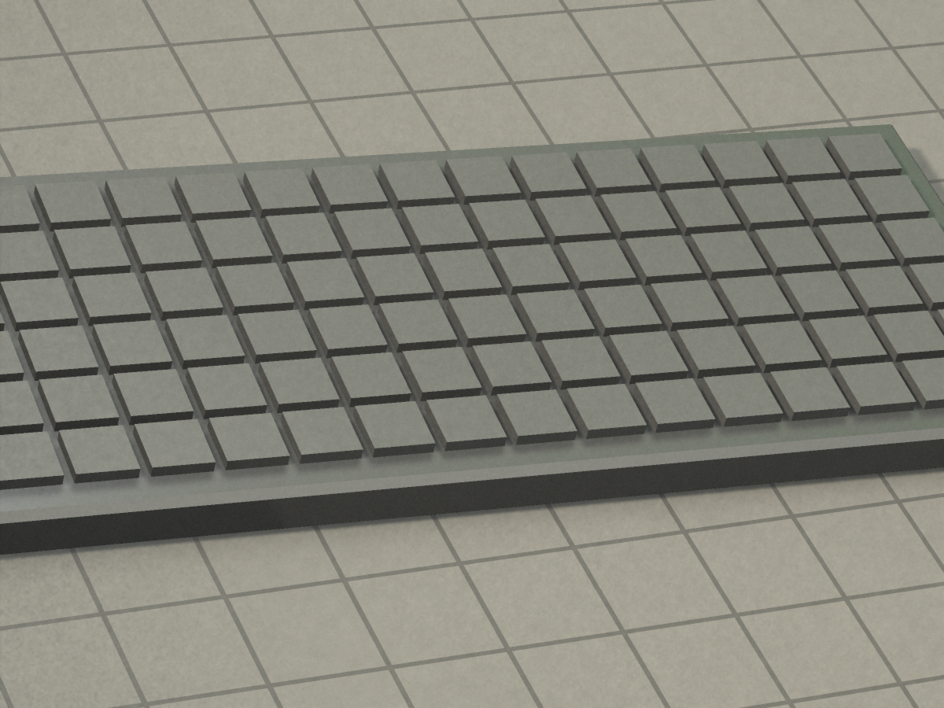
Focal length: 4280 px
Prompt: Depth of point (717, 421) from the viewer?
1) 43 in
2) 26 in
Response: 1

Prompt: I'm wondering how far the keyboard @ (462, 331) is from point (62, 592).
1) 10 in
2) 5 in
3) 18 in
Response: 2

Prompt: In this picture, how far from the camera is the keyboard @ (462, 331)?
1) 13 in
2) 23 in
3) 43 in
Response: 3

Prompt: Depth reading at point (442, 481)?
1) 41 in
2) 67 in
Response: 1

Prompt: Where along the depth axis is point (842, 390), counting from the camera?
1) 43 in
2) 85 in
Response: 1

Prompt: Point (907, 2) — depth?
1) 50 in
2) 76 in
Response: 1

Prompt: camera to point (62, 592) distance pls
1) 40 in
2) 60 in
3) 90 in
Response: 1

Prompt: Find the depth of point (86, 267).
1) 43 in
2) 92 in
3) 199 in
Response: 1

